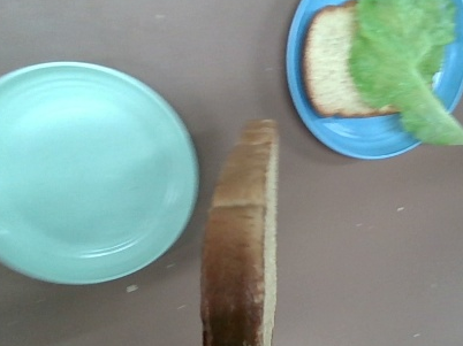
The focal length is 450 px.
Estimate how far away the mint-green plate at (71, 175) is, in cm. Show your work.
True size ~ 19.8 cm
Edges: (71, 62), (71, 283)
Size in the image = 283 - 62 = 221 px
Distance = focal length * true size / size in the image = 450 * 19.8 / 221 = 40.3 cm
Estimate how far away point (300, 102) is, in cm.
42.2
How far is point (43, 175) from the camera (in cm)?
39.1
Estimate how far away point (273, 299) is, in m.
0.193
